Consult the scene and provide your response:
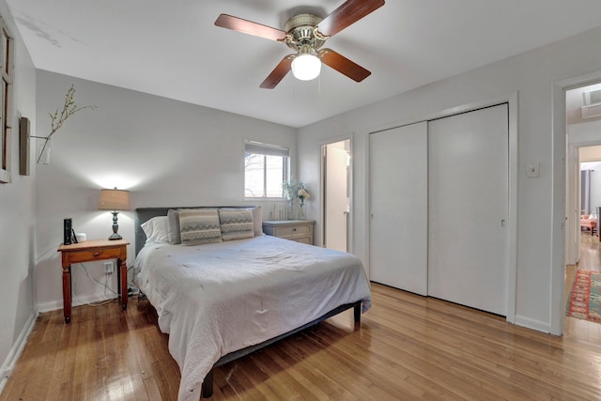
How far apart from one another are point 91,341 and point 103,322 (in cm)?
38

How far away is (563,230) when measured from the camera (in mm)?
2250

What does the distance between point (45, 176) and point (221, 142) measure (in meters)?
2.02

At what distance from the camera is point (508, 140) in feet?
8.36

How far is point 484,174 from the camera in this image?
2.73 metres

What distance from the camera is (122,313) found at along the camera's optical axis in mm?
2709

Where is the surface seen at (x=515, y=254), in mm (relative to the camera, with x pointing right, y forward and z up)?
(2035, 2475, -517)

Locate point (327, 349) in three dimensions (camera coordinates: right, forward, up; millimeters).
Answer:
(210, 2045, -1170)

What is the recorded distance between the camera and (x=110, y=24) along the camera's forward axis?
2016mm

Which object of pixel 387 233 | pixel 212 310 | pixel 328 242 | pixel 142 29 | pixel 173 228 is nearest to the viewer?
pixel 212 310

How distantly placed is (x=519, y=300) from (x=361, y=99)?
2.84m

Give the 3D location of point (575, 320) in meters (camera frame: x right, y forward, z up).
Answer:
(2.69, 2.56, -1.18)

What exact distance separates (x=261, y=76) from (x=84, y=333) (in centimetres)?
296

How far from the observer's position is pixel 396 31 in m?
2.08

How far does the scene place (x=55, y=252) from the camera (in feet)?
9.14

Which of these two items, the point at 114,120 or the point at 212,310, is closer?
the point at 212,310

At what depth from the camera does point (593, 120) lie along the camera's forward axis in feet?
13.9

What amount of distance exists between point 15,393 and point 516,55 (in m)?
4.58

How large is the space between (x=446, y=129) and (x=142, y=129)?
3.70m

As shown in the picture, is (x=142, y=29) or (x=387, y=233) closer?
(x=142, y=29)

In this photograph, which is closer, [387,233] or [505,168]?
[505,168]

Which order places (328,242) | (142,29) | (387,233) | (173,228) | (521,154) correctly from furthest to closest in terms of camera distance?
(328,242) > (387,233) > (173,228) > (521,154) > (142,29)

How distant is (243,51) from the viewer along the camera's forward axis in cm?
235
